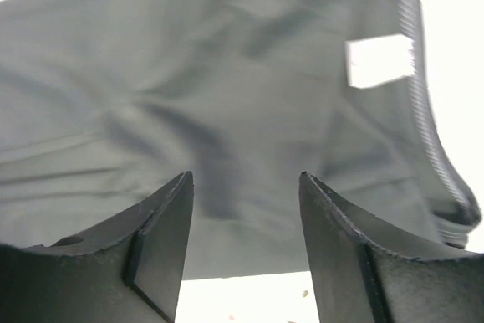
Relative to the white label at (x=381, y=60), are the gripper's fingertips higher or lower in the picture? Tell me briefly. The gripper's fingertips are lower in the picture.
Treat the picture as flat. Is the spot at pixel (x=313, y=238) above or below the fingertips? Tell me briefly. The spot at pixel (x=313, y=238) appears below the fingertips in the picture.
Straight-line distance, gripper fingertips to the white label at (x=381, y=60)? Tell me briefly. The white label at (x=381, y=60) lies roughly 104 millimeters from the fingertips.
